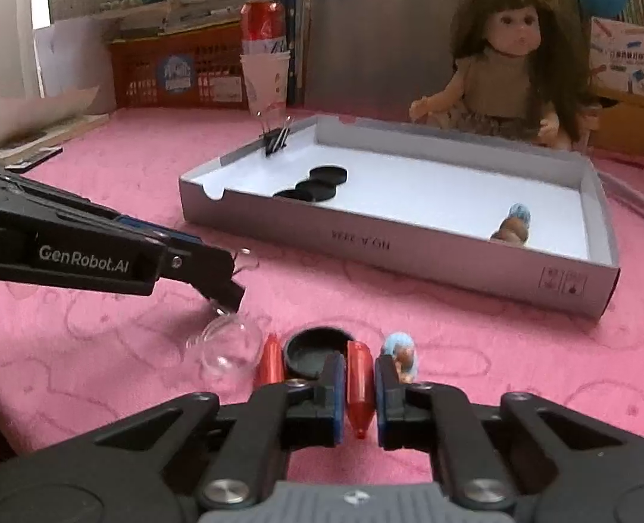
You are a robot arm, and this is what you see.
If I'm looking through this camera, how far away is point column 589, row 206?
Around 32.4 cm.

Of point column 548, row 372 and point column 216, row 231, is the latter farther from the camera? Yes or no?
Yes.

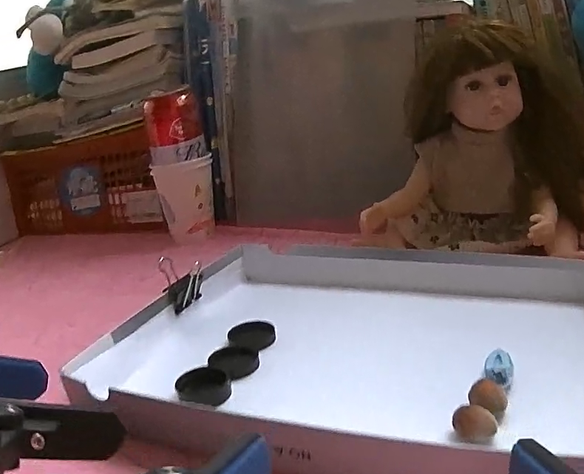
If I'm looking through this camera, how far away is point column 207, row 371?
Around 33.4 cm.

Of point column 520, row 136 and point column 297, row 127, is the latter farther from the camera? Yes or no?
Yes.

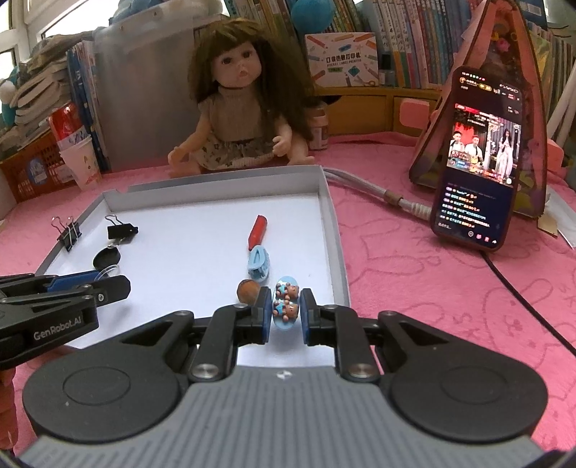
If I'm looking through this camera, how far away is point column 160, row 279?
Around 22.3 cm.

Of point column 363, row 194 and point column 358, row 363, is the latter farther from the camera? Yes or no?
No.

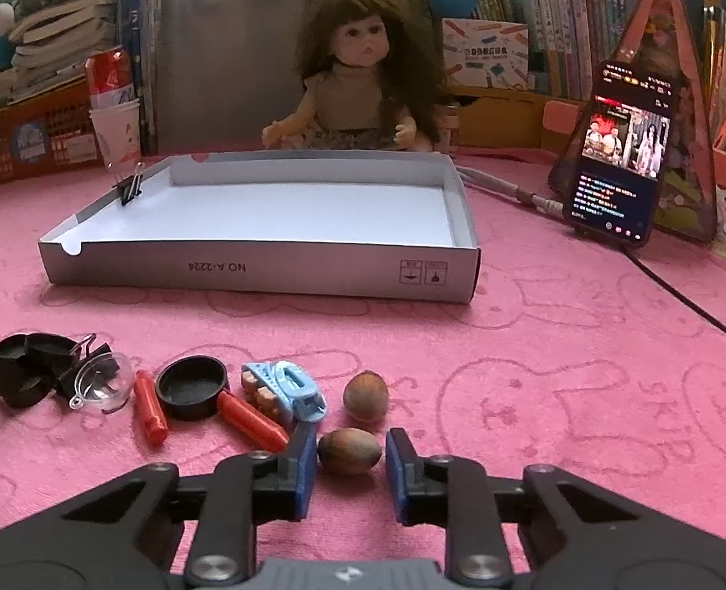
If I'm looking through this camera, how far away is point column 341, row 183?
Around 45.9 cm.

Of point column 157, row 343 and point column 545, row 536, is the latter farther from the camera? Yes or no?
No.

